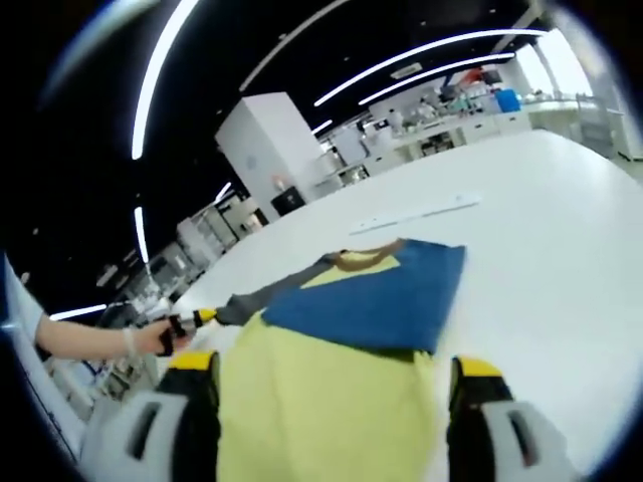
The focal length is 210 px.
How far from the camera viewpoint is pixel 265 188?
295.5cm

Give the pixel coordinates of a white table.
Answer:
(543, 251)

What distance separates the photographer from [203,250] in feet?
16.76

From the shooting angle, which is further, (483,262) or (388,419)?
(483,262)

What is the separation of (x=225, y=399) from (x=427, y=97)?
21.363 feet

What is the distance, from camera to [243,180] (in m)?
3.06

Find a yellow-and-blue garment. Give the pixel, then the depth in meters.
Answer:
(352, 331), 0.218 meters

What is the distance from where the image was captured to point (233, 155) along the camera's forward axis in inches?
111.69

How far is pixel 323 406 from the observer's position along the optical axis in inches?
6.09

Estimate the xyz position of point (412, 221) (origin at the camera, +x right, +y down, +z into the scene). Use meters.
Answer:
(0.156, -0.067, 0.382)

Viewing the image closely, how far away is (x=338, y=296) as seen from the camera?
290 millimetres

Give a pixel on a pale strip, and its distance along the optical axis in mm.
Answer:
(412,213), 409 mm

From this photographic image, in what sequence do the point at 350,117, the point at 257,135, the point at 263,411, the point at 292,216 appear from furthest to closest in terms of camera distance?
the point at 350,117, the point at 257,135, the point at 292,216, the point at 263,411

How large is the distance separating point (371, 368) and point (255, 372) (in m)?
0.16

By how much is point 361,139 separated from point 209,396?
245.4 centimetres

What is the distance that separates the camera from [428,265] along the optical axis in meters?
0.25

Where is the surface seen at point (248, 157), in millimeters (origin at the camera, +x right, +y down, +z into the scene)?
(-1245, -1493, 2744)

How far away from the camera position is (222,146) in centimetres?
281.0

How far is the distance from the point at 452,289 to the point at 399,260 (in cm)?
10.5

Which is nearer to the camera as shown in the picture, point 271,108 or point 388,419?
point 388,419
